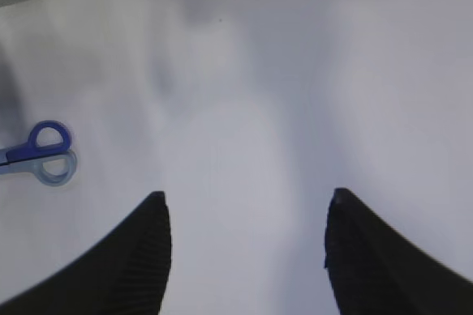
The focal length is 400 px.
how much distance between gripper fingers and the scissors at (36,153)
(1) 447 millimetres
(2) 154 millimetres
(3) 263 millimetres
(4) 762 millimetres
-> 3
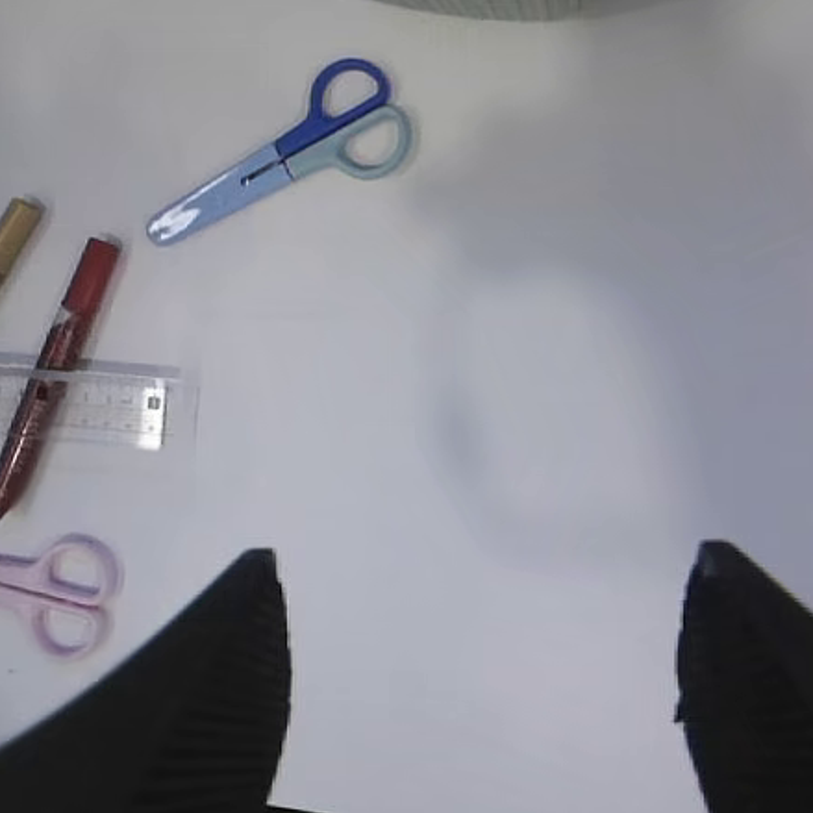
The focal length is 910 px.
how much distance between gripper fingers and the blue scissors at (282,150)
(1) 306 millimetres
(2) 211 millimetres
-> 1
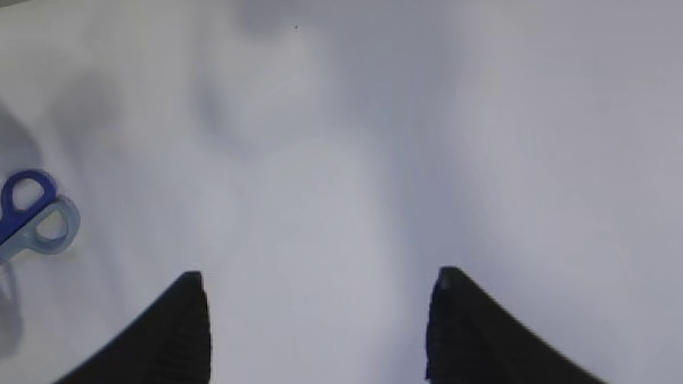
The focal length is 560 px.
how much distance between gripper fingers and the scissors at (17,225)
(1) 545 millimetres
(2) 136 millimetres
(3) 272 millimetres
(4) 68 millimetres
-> 3
